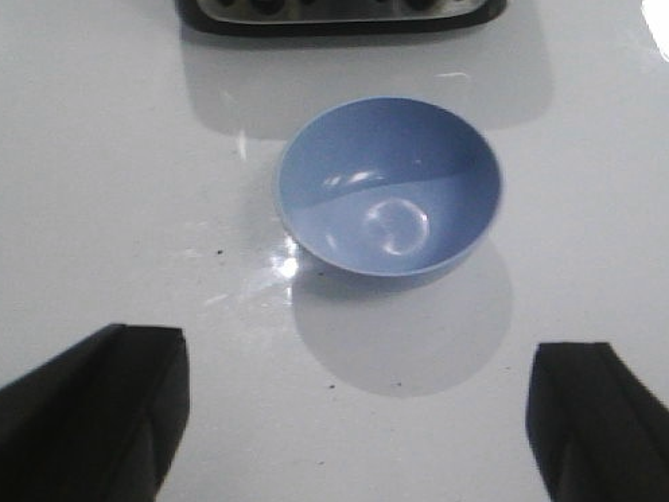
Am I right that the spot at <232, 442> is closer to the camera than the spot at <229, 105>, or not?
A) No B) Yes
B) Yes
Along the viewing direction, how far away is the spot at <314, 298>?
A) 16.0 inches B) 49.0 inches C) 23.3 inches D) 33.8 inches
A) 16.0 inches
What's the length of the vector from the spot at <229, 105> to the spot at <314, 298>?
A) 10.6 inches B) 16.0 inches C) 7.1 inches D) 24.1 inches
C) 7.1 inches
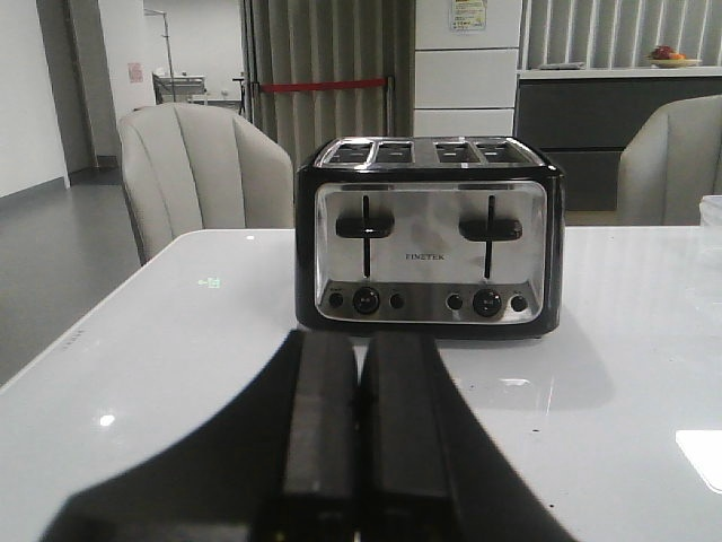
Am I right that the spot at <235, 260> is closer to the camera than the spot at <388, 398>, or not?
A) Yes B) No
B) No
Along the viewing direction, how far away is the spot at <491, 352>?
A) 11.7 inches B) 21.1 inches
B) 21.1 inches
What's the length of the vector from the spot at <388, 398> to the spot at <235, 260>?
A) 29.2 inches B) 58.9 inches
A) 29.2 inches
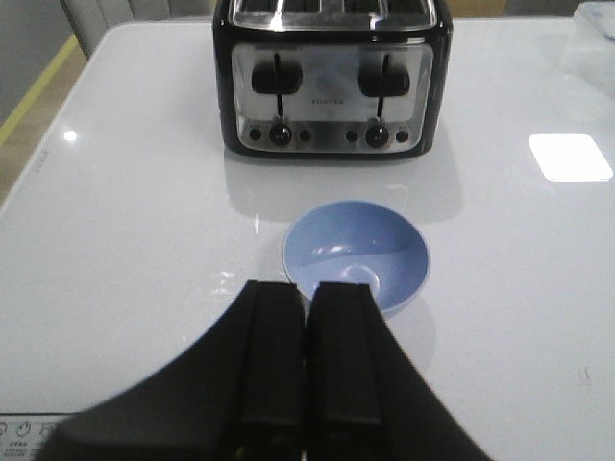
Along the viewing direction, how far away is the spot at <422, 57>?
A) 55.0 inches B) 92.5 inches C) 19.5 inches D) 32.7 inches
C) 19.5 inches
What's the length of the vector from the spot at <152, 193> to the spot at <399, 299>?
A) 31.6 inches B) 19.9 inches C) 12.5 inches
C) 12.5 inches
